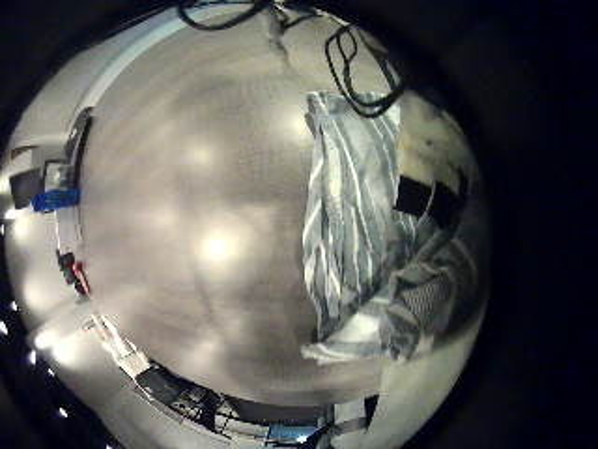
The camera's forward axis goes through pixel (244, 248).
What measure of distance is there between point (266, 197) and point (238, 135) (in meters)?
0.07

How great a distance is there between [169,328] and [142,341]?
220mm

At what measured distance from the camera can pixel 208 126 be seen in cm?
11.5

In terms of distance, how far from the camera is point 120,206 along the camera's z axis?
7.58 inches

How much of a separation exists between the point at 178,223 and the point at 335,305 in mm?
193

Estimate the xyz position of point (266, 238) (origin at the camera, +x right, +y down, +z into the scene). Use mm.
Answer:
(21, -10, 126)

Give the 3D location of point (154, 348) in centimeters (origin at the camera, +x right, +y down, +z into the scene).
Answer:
(-24.8, 27.9, 29.2)

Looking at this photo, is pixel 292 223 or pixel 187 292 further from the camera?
pixel 187 292

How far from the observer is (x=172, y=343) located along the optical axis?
0.779ft

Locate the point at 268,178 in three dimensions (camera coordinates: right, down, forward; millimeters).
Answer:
(21, -61, 112)

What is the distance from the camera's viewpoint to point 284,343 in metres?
0.15

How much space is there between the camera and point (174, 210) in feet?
0.50

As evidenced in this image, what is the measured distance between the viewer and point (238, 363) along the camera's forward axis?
7.38 inches

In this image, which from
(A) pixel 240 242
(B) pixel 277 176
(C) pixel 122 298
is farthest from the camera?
(C) pixel 122 298

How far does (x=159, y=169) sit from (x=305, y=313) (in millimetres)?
241

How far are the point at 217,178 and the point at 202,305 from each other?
155mm

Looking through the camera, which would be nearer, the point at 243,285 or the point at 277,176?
the point at 277,176

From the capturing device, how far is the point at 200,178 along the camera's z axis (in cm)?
13.2

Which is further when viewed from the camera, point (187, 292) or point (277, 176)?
point (187, 292)

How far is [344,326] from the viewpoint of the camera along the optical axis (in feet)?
0.39

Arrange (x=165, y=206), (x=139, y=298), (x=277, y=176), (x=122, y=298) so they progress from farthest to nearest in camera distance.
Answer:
(x=122, y=298)
(x=139, y=298)
(x=165, y=206)
(x=277, y=176)

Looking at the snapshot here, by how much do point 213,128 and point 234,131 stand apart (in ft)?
0.08

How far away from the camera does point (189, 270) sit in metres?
0.17
